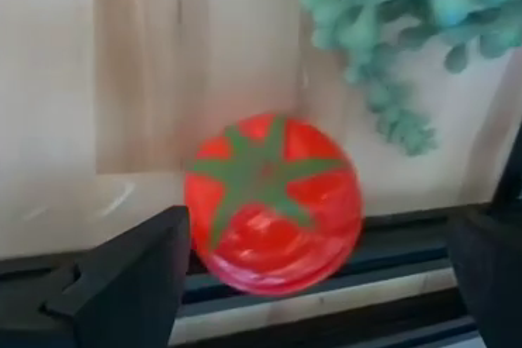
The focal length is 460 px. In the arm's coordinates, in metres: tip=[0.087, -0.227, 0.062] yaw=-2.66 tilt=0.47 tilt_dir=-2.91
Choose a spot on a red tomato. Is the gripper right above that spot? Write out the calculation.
Red tomato: at (275, 206)
Where the gripper would land: (272, 175)
Error right in the image ≈ -0.002 m
Error up in the image ≈ -0.006 m
Image right, in the arm's axes = (cos(yaw), sin(yaw)) = (cos(-2.66), sin(-2.66)) = (-0.886, -0.463)
Image up, in the arm's axes = (-sin(yaw), cos(yaw)) = (0.463, -0.886)
Move = error right × image right + error up × image up = -0.002 × (-0.886, -0.463) + (-0.006) × (0.463, -0.886) = (-0.001, 0.006) m
New position = tip + move = (0.087, -0.227) + (-0.001, 0.006) = (0.086, -0.221) m
Distance to move = √((-0.001)² + 0.006²) = 0.006 m
Lined up (within 0.02 m)? 0.006 < 0.02, so yes
